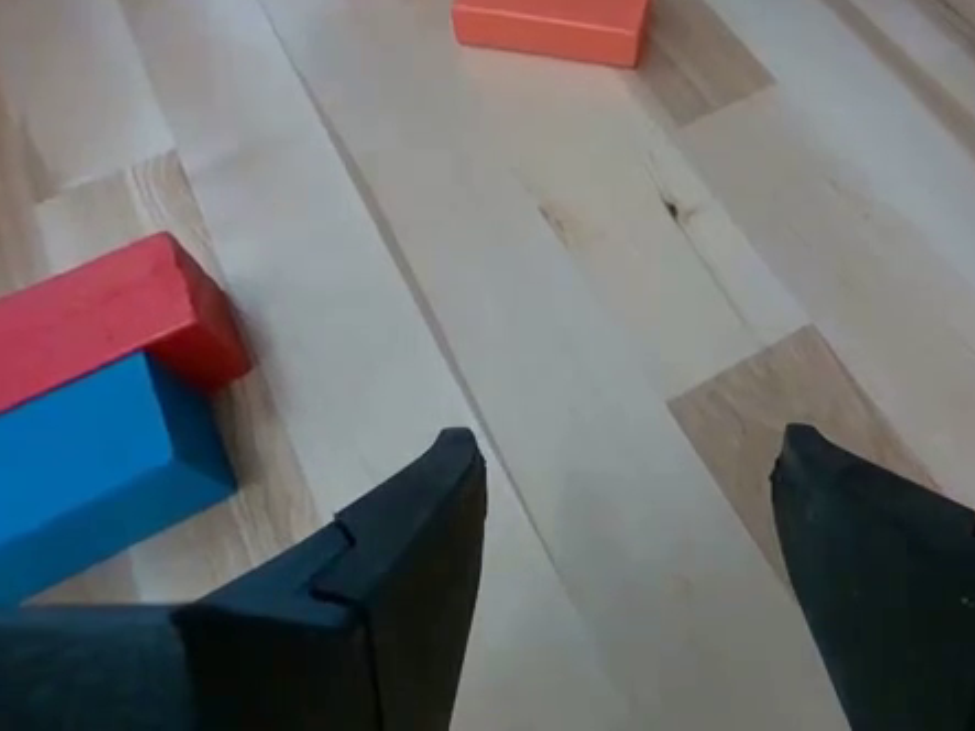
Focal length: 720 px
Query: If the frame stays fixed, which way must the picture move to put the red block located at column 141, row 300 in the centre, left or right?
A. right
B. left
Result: A. right
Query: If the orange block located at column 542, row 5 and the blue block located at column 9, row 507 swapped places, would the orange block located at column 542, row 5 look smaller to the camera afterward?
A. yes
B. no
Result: B. no
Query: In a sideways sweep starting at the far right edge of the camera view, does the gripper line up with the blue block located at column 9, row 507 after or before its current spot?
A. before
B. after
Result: B. after
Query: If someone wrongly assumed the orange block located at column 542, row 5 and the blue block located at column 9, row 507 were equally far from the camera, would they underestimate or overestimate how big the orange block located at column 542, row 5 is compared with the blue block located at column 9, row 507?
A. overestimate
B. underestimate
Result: B. underestimate
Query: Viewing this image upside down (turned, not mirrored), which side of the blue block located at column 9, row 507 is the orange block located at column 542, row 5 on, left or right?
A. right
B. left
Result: B. left
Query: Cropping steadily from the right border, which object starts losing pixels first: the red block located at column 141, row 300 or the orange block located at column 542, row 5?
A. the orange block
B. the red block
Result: A. the orange block
